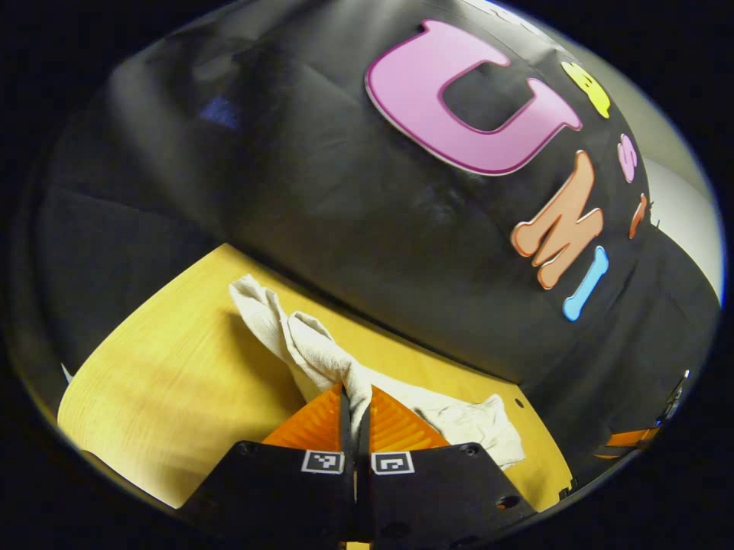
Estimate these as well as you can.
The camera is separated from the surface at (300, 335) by 16.0 centimetres.
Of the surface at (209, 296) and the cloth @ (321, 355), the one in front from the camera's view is the cloth @ (321, 355).
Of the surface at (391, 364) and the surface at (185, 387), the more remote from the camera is the surface at (391, 364).
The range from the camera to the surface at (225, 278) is 32.0 centimetres.
